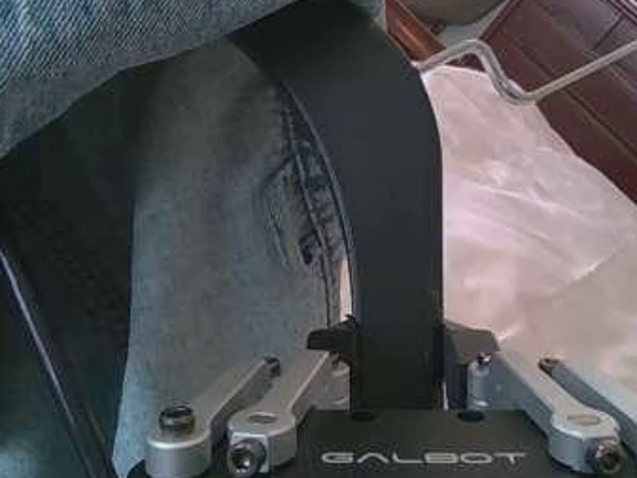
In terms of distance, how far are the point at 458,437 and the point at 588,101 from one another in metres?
2.97

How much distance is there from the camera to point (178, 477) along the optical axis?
0.393ft

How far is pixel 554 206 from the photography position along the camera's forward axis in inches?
41.50

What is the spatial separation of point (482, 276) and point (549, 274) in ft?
0.47

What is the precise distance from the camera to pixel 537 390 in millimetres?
136

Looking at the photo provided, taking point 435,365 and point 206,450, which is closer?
point 206,450

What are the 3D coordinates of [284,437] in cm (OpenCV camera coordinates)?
(-0.5, 3.2, 12.3)

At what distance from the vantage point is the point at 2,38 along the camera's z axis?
157mm

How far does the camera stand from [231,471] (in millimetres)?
122

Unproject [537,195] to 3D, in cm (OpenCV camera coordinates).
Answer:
(31.7, -6.4, 105.2)

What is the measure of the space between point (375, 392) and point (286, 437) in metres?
0.07

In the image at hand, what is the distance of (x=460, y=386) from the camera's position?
0.583 feet

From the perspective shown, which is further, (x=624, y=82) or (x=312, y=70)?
(x=624, y=82)

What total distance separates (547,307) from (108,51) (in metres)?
0.67

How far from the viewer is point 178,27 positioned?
0.17m

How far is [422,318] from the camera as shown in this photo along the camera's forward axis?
196 millimetres
